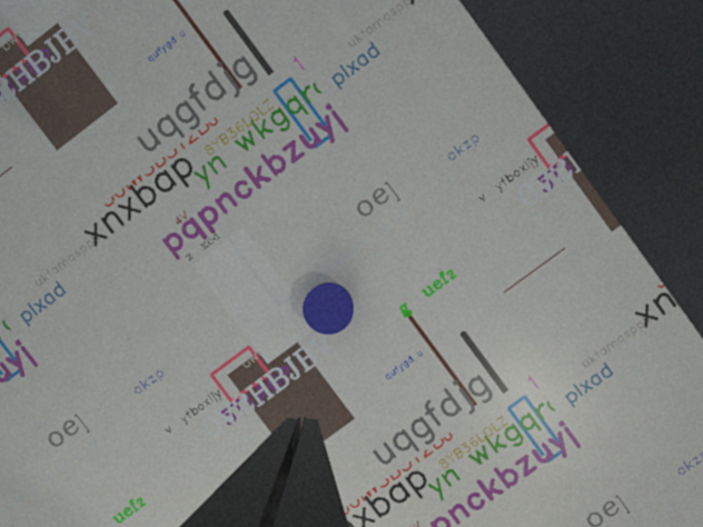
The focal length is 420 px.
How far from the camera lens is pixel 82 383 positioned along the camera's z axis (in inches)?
15.15

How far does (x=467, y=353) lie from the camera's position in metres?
0.389

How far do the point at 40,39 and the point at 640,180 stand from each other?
46.60 inches

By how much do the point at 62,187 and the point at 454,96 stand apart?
0.367 metres

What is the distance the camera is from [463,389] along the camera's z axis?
0.389m

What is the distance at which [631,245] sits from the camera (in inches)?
15.32

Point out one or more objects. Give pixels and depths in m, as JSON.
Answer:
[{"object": "cylinder", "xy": [328, 308], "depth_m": 0.365}]

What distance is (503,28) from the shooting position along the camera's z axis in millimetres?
1033

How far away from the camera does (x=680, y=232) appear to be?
104.5cm

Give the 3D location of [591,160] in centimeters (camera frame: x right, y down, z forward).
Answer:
(58.0, -24.9, 104.0)

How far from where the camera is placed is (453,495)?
1.281 feet

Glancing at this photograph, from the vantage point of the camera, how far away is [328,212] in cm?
38.5

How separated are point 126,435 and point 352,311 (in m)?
0.244

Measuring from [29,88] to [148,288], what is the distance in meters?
0.211

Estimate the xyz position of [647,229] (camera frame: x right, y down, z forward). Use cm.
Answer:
(72.1, -8.2, 104.4)
